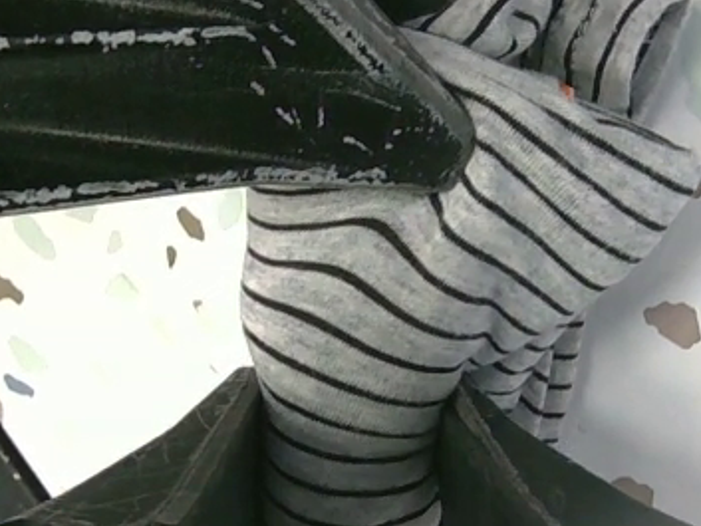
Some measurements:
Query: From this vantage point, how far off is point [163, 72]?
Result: The camera is 3.8 in from point [163, 72].
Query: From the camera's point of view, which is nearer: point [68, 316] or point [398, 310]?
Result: Pretty sure it's point [398, 310].
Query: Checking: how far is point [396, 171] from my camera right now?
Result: It's roughly 4.3 in from the lens.
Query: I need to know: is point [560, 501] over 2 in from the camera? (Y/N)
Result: Y
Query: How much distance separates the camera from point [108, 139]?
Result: I'd estimate 4.1 in.
